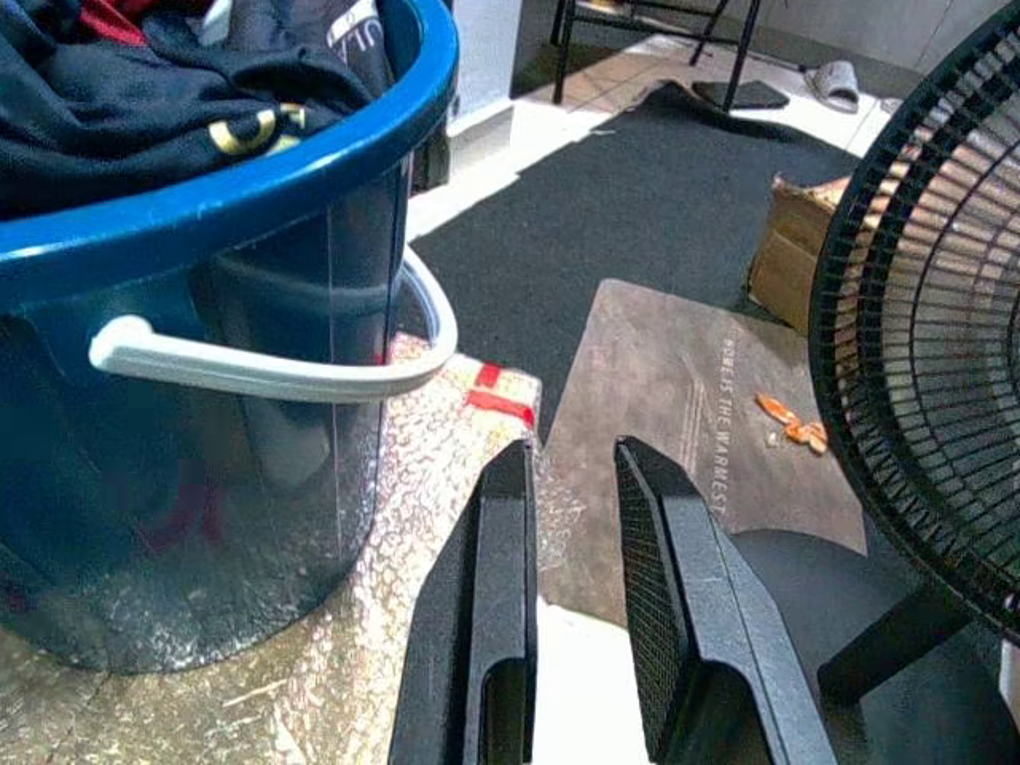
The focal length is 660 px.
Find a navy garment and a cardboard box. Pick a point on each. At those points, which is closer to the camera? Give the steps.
Navy garment: at (104, 120), depth ≈ 17.4 cm
Cardboard box: at (781, 278), depth ≈ 96.0 cm
Comparison: 17.4 < 96.0
Closer to the camera: navy garment
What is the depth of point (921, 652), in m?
0.501
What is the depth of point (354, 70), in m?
0.256
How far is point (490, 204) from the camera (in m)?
1.113
